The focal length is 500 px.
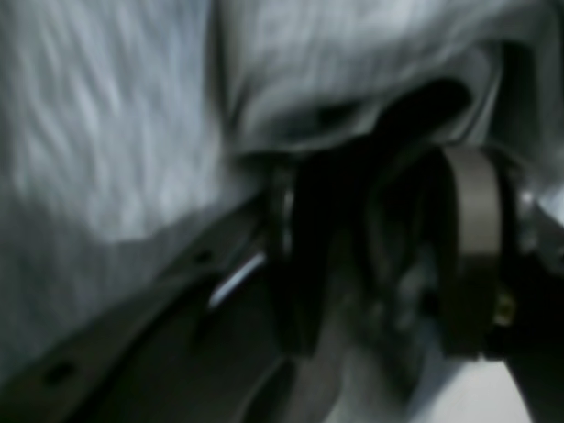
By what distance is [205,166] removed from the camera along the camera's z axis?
0.123m

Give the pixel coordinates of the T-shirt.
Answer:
(76, 112)

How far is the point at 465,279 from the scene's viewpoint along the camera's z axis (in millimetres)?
85

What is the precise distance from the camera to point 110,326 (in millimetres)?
76

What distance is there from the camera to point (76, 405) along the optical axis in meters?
0.061
